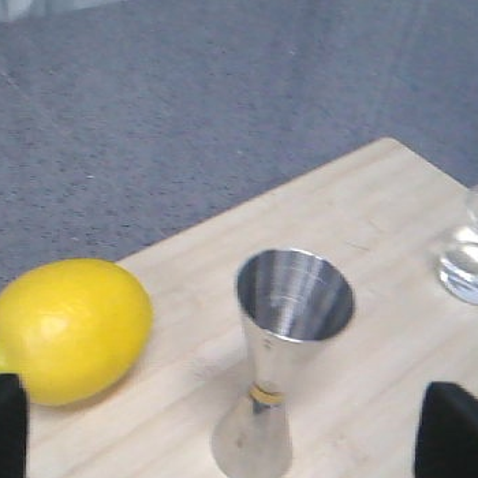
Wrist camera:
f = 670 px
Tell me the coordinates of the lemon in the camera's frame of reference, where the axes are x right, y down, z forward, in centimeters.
(-7.1, 4.0, 30.3)
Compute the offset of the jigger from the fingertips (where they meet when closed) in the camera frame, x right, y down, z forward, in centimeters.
(2.8, -0.7, 15.7)
